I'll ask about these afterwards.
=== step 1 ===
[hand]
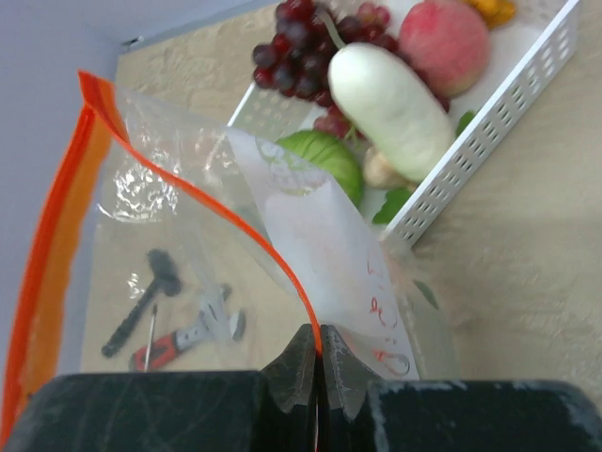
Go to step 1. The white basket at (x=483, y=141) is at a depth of 295 mm.
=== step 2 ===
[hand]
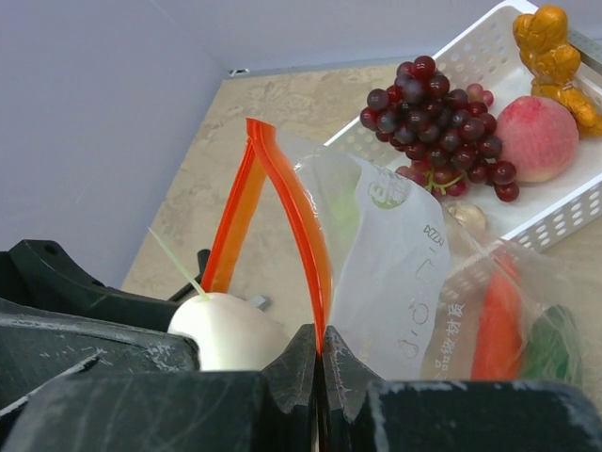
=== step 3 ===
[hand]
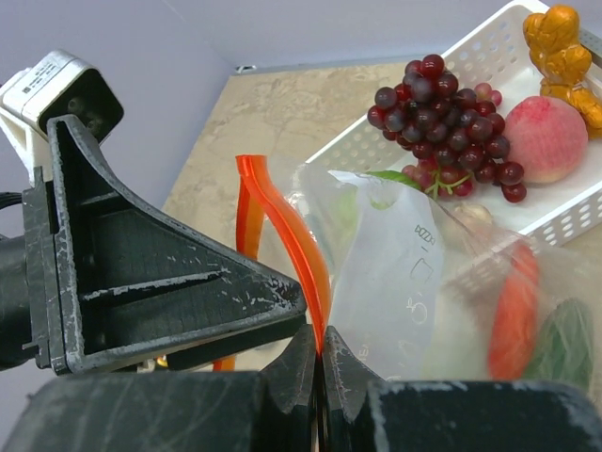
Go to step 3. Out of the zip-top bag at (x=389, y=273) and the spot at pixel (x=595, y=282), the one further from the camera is the spot at pixel (x=595, y=282).
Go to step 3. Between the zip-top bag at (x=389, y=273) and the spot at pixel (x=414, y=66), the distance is 275 mm.
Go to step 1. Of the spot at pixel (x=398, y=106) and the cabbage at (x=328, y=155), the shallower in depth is the spot at pixel (x=398, y=106).
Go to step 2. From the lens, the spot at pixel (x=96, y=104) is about 691 mm away.
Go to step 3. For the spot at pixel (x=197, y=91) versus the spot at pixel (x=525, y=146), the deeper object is the spot at pixel (x=197, y=91).
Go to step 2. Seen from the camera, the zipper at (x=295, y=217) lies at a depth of 134 mm.
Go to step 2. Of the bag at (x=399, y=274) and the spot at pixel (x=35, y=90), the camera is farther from the spot at pixel (x=35, y=90).
